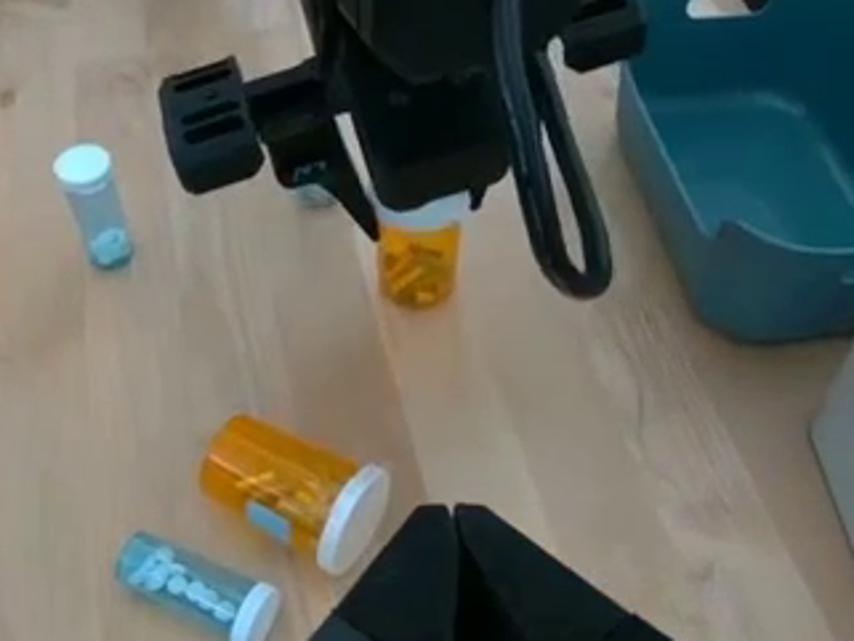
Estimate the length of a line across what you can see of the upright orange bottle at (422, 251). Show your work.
True size ≈ 3.7 cm
Endpoints: (379, 251), (458, 251)
Size in the image = 458 − 379 = 79 px
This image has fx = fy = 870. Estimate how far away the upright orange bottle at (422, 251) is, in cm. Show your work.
Distance = focal length × true size / size in the image = 870 × 3.7 / 79 = 40.7 cm
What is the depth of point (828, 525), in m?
0.36
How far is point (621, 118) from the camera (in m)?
0.47
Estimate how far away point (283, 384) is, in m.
0.40
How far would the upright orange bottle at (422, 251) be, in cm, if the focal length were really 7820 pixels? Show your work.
Distance = focal length × true size / size in the image = 7820 × 3.7 / 79 = 366.3 cm
